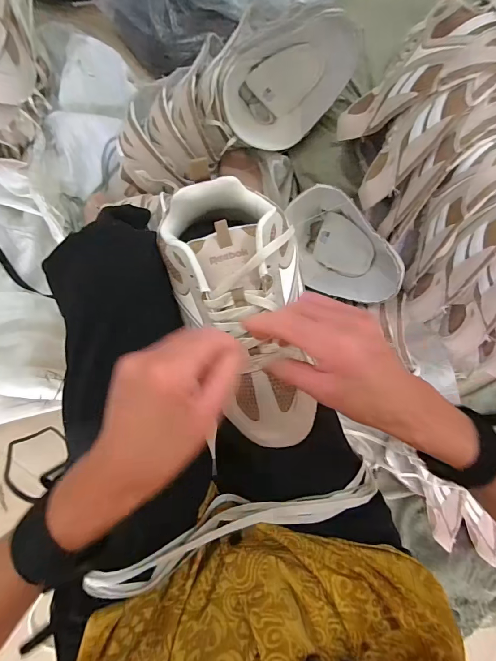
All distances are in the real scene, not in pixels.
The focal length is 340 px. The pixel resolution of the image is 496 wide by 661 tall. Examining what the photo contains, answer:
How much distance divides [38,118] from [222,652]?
83.4 centimetres

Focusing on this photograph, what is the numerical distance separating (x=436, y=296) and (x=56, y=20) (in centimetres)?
92.5

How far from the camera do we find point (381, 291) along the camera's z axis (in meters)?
0.51

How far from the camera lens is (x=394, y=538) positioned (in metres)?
0.36

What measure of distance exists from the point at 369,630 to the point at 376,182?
19.69 inches

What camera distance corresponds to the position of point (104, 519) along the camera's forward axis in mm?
190

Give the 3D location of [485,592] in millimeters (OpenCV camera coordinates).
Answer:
(423, 467, 622)

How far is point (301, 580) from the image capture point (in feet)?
0.91

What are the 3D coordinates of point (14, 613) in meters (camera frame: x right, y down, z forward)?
(-0.127, 0.154, 0.190)

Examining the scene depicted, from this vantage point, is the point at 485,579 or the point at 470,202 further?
the point at 485,579

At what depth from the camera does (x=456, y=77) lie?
39.5 centimetres

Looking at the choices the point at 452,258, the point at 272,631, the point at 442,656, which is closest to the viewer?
the point at 442,656

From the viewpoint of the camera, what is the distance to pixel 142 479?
0.20 m

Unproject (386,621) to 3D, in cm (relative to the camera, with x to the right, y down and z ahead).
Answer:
(11.0, 23.1, 27.7)

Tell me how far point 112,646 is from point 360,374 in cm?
28.6

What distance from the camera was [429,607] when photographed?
291 mm

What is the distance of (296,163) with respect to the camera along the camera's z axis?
2.180 ft

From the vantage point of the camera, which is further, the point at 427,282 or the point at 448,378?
the point at 448,378

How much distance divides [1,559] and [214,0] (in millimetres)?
883

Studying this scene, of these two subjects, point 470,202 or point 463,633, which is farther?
point 463,633

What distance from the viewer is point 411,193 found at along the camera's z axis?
1.527 feet

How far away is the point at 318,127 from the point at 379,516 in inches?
24.47

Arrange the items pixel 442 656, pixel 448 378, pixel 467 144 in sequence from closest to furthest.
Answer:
pixel 442 656, pixel 467 144, pixel 448 378
